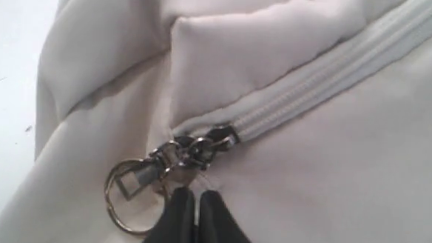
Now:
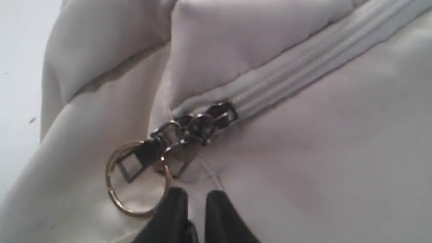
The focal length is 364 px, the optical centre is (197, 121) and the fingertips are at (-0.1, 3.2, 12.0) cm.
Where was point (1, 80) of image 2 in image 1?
out of view
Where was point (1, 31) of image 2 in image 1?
out of view
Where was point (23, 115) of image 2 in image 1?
[18, 123]
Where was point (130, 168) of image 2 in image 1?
[128, 186]
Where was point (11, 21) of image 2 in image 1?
[9, 24]
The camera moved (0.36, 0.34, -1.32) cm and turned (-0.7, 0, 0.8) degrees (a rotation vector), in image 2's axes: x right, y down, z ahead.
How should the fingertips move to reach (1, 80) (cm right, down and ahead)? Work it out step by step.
In image 1: out of view, so can't triangulate
Estimated depth ≈ 27.2 cm
Right of the camera ≈ -14.5 cm
Down from the camera ≈ -3.0 cm
From the fingertips = (right, down, depth) - fingertips = (-14.5, -3.0, 27.2) - (-0.1, 3.2, 12.0) = (-14.4, -6.2, 15.2) cm
Would the fingertips close on that exact spot? no
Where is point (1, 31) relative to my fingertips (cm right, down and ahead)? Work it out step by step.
In image 1: out of view, so can't triangulate
Estimated depth ≈ 28.3 cm
Right of the camera ≈ -15.0 cm
Down from the camera ≈ -6.9 cm
From the fingertips = (right, down, depth) - fingertips = (-15.0, -6.9, 28.3) - (-0.1, 3.2, 12.0) = (-14.9, -10.1, 16.3) cm
Would the fingertips close on that exact spot? no
